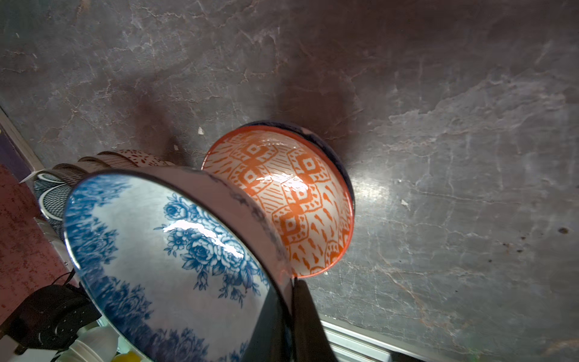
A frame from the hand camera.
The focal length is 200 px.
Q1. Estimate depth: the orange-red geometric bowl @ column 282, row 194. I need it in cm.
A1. Its depth is about 20cm.

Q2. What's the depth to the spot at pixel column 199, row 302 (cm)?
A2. About 13cm from the camera.

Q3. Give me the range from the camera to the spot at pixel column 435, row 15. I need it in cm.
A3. Estimated at 13cm.

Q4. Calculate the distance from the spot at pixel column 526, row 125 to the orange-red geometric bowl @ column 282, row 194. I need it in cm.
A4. Best guess: 18cm.

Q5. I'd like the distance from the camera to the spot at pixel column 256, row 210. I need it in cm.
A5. Roughly 8cm.

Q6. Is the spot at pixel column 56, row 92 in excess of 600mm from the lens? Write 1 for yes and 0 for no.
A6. 0

